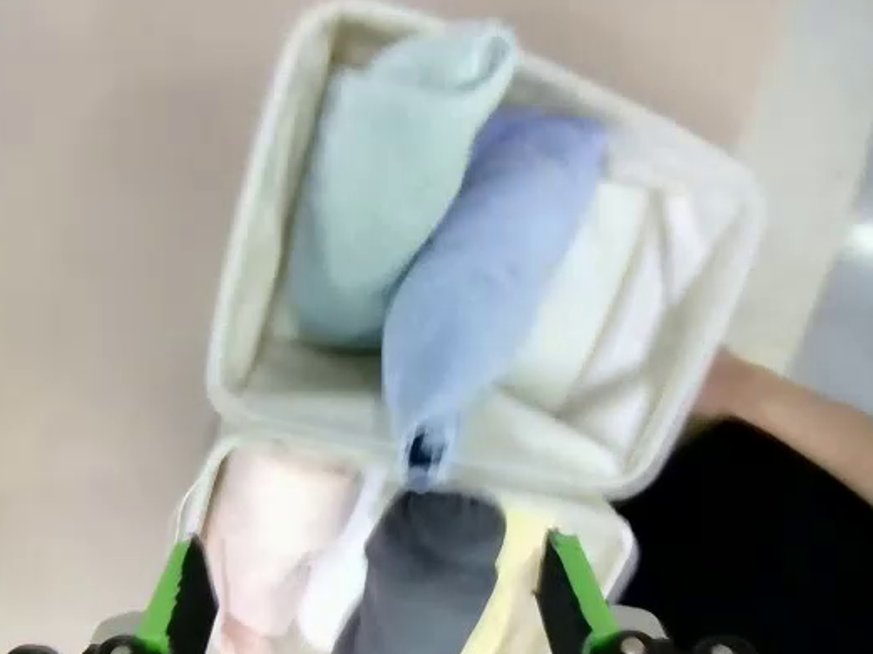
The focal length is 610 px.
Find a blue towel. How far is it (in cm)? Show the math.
Location: (472, 290)
Edges: (416, 257), (534, 320)
Span in the image = √((534 − 416)² + (320 − 257)²) = 134 px
True span ≈ 7.1 cm
Depth = focal length × true span ÷ span in the image = 610 × 7.1 ÷ 134 = 32.3 cm
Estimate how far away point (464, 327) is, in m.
0.285
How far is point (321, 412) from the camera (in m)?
0.331
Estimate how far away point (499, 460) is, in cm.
35.1
